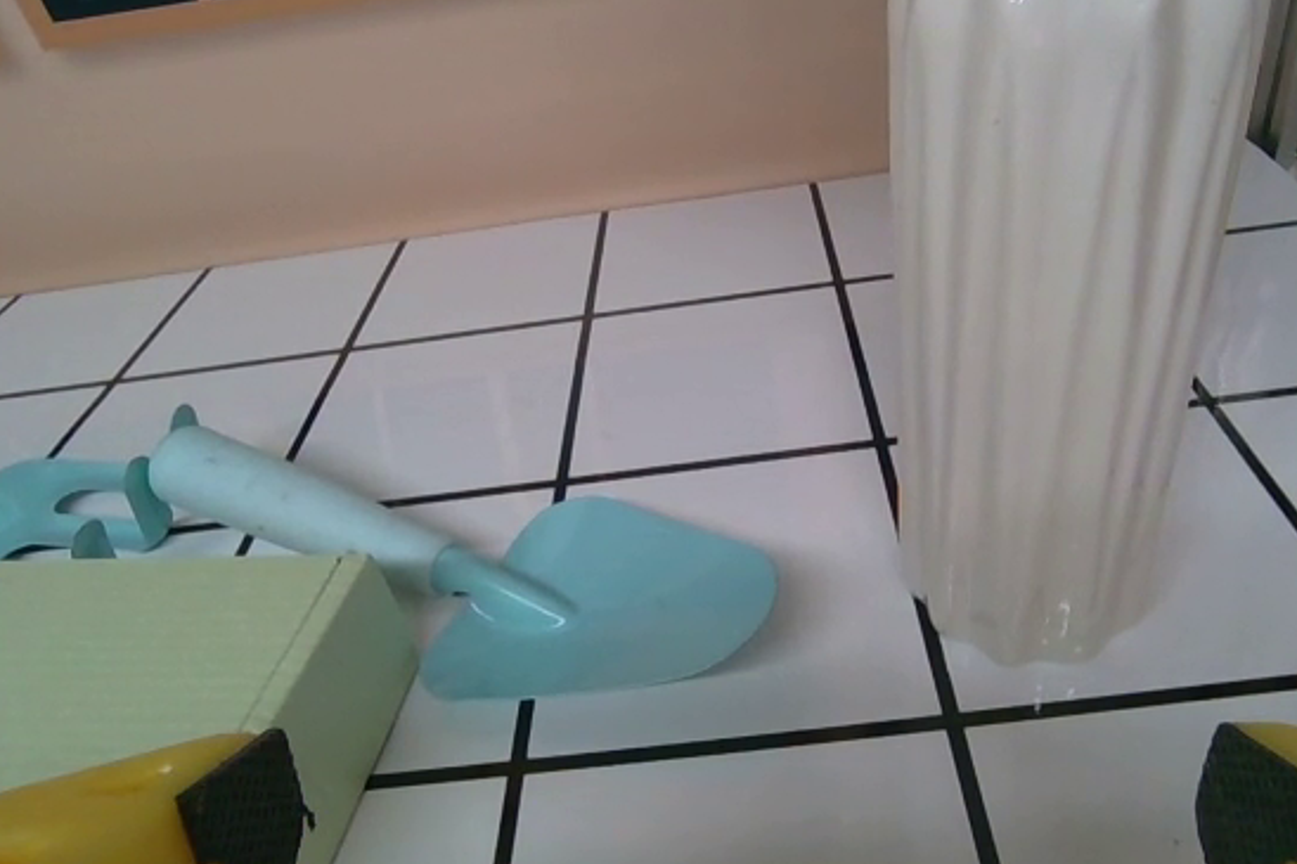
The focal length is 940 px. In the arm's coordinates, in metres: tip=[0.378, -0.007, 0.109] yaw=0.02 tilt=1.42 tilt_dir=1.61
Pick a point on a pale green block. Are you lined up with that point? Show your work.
Pale green block: pixel (102, 661)
Going straight down, the gripper lands: below the picture
Gap right in the picture ~ -0.145 m
Gap up in the picture ~ 0.080 m
Picture right, in the arm's axes = (cos(yaw), sin(yaw)) = (cos(0.02), sin(0.02)) = (1.000, 0.020)
Picture up, in the arm's axes = (-sin(yaw), cos(yaw)) = (-0.020, 1.000)
Move = gap right * picture right + gap up * picture up = -0.145 * (1.000, 0.020) + 0.080 * (-0.020, 1.000) = (-0.147, 0.077) m
Goal = tip + move = (0.378, -0.007) + (-0.147, 0.077) = (0.231, 0.070) m
Distance to move = sqrt((-0.147)**2 + 0.077**2) = 0.166 m
Lined up (within 0.02 m)? 0.166 >= 0.02, so no
